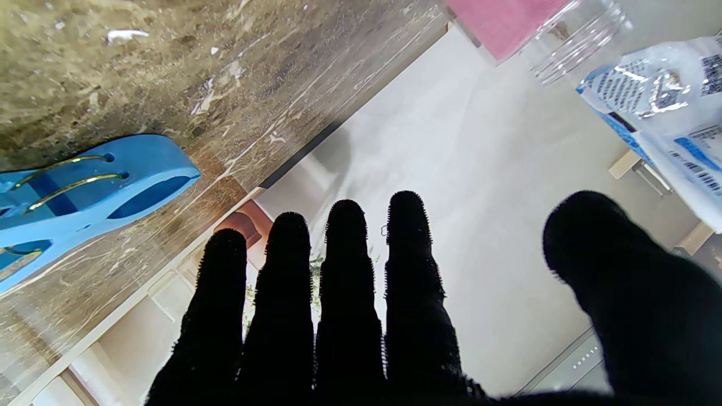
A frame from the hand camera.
The camera sees the surface at (26, 371) at a depth of 16 inches.
The surface at (566, 351) sits 23 inches from the camera.
The surface at (39, 65) appears at a camera distance of 4 inches.
Between the surface at (489, 160) and the surface at (53, 253), the one that comes first in depth is the surface at (53, 253).
The 3D distance between the surface at (489, 160) and the surface at (481, 293) comes to 10 inches.
From the lens, the surface at (64, 135) is about 6 inches away.
